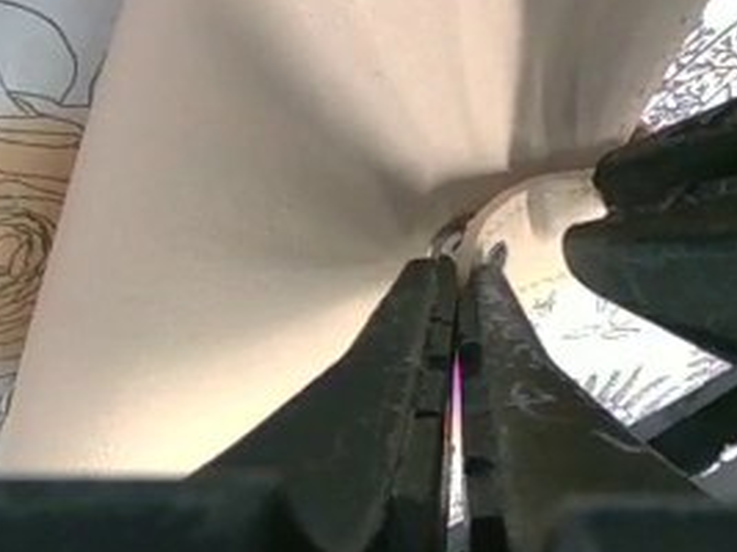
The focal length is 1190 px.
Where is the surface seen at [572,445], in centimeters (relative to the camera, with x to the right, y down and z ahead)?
(1.5, 1.2, 8.8)

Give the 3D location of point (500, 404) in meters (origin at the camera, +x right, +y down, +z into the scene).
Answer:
(0.011, 0.010, 0.097)

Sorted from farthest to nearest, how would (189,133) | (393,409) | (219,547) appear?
(189,133) → (393,409) → (219,547)

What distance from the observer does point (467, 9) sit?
13.3 cm

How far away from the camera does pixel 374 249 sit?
0.493ft

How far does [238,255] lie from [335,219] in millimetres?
12

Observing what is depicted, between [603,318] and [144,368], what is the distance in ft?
0.314

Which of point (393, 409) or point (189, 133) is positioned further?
point (189, 133)

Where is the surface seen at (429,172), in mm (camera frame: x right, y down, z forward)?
(8, -13, 146)

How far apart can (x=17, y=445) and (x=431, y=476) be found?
0.292 feet

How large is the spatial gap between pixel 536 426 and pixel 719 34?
0.360 feet

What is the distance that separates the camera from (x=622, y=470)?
0.085 metres

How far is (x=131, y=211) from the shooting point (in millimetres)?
141

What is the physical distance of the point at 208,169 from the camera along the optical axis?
13.9cm

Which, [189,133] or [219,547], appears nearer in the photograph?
[219,547]

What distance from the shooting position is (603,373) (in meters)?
0.231

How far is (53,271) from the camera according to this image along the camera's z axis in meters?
0.149

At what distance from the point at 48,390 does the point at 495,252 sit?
0.192 ft

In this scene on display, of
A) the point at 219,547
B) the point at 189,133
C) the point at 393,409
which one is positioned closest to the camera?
the point at 219,547

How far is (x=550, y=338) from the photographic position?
21.5 centimetres

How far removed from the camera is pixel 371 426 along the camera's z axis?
3.64 inches
